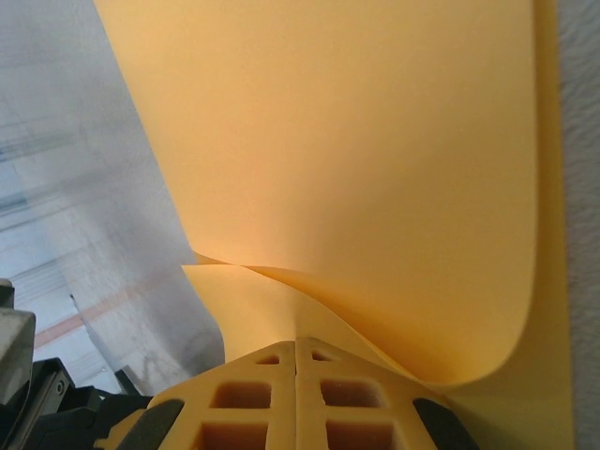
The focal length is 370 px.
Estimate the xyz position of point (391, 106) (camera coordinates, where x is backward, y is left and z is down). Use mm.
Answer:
(-48, -12, -15)

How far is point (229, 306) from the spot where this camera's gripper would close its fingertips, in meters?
0.031

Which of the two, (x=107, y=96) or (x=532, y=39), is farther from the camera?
(x=107, y=96)

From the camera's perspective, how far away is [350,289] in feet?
0.231

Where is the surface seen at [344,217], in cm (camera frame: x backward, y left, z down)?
(-6.4, -0.8, -0.1)

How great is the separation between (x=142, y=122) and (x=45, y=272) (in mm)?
593

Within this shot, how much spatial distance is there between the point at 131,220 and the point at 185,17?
109 mm

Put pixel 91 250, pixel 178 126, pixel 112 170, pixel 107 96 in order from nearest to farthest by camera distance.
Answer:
pixel 178 126, pixel 107 96, pixel 112 170, pixel 91 250

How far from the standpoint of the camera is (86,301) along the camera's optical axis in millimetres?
448

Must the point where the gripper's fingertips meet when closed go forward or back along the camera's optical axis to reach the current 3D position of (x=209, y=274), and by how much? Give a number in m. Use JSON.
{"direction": "forward", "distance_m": 0.020}

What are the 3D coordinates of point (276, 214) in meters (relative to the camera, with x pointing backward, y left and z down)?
(-0.078, 0.005, -0.002)

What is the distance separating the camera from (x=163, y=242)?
0.461 ft

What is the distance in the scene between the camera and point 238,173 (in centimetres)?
8.2

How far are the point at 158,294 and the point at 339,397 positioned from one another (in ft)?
0.426

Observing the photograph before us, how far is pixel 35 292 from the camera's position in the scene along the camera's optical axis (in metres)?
0.576

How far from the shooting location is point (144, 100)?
10.1 centimetres

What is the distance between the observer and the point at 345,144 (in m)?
0.057

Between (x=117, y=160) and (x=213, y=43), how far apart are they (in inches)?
3.51

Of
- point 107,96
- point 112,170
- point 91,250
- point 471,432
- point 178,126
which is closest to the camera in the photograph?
point 471,432

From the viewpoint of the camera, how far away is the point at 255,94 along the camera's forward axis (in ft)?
0.219

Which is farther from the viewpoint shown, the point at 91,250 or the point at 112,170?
the point at 91,250

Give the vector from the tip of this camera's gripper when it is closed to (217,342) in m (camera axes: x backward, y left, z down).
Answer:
(-0.049, 0.032, 0.012)

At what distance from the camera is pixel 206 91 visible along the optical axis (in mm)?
78

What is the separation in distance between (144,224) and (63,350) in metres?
0.632

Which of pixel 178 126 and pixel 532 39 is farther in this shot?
pixel 178 126

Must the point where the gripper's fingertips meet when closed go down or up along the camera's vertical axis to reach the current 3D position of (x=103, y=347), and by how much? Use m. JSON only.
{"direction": "down", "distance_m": 0.148}

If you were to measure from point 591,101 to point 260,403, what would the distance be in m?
0.070
